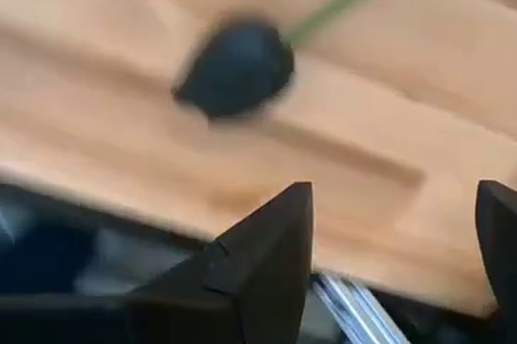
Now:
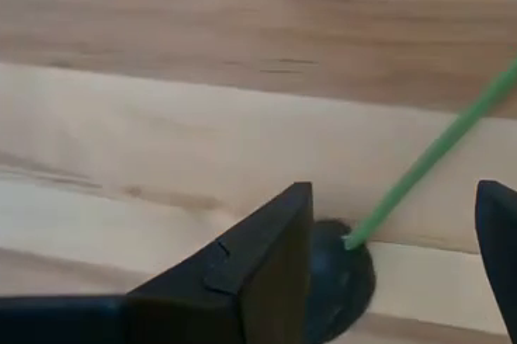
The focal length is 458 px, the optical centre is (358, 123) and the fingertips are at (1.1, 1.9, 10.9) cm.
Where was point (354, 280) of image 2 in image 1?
[282, 70]
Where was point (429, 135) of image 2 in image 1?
out of view
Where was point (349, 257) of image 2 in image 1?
[279, 50]
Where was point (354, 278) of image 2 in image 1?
[282, 68]
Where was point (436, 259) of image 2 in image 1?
[346, 79]
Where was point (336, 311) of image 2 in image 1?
[262, 91]
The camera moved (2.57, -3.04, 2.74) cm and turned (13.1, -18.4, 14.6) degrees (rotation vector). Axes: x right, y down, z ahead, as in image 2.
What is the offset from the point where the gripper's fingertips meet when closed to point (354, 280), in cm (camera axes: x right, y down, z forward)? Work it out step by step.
Same point in image 1: (282, 70)
Lens distortion: small
Corrected for the turn = (282, 70) rotated by (-13.1, 18.4, -14.6) degrees = (432, 177)
Disparity in y = 177 - 280 = -103 px
Pixels from centre = 177 - 123 = 54 px
Depth = (focal length · move down - pixels from centre · move ahead) / disparity = (458 · (-3.04) - 54 · 2.74) / (-103) = (-1392.32 - 147.96) / (-103) = -1540.28 / (-103) = 15.0 cm
Right of the camera = (x - centre x) · depth / focal length = (354 - 358) · 15.0 / 458 = -0.1 cm
Down from the camera = (y - centre y) · depth / focal length = (280 - 123) · 15.0 / 458 = 5.1 cm
From the fingertips = (right, down, depth) - fingertips = (-0.1, 5.1, 15.0) - (1.1, 1.9, 10.9) = (-1.2, 3.2, 4.1) cm
Between the fingers? no
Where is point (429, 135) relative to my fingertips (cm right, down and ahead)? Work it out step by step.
Same point in image 1: out of view, so can't triangulate
Estimated depth ≈ 14.7 cm
Right of the camera = (x - centre x) · depth / focal length = (429 - 358) · 14.7 / 458 = 2.3 cm
Down from the camera = (y - centre y) · depth / focal length = (135 - 123) · 14.7 / 458 = 0.4 cm
From the fingertips = (right, down, depth) - fingertips = (2.3, 0.4, 14.7) - (1.1, 1.9, 10.9) = (1.2, -1.5, 3.8) cm
Between the fingers? no
